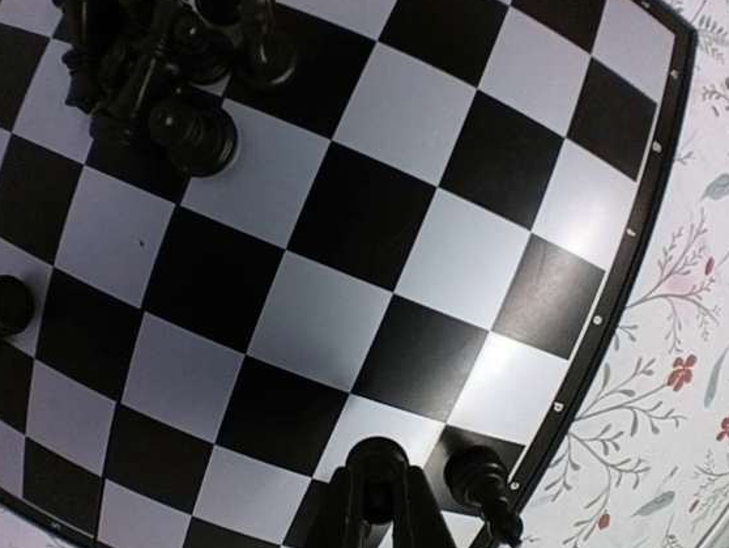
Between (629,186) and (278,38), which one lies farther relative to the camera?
(629,186)

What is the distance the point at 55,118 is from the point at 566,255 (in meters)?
0.160

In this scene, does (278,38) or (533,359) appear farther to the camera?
(533,359)

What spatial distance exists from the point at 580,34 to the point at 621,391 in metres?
0.136

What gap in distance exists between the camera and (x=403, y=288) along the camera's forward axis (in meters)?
0.123

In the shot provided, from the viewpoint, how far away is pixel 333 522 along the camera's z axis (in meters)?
0.070

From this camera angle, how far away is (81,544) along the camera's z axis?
0.409 ft

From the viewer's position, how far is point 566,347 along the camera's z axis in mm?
131

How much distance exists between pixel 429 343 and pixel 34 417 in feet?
0.434

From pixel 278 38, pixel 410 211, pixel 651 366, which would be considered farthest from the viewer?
pixel 651 366

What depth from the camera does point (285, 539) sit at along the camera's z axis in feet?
0.430

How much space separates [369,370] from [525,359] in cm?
4.9

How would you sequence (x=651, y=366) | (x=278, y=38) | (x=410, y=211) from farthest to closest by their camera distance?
(x=651, y=366) → (x=410, y=211) → (x=278, y=38)

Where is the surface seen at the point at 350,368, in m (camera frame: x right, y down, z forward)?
(-0.004, 0.027, 0.124)

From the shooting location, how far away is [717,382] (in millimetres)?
164

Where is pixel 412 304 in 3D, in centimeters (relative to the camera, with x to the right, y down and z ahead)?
(1.3, 0.8, 12.3)

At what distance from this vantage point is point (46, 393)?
4.55 inches

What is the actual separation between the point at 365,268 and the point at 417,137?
39 millimetres

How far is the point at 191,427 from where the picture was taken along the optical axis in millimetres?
122

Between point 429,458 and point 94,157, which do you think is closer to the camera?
point 94,157

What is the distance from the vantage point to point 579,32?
11.8 cm

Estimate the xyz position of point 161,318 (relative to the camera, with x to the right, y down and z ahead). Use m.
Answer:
(-0.057, 0.013, 0.117)

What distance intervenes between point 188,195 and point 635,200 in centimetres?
13.8
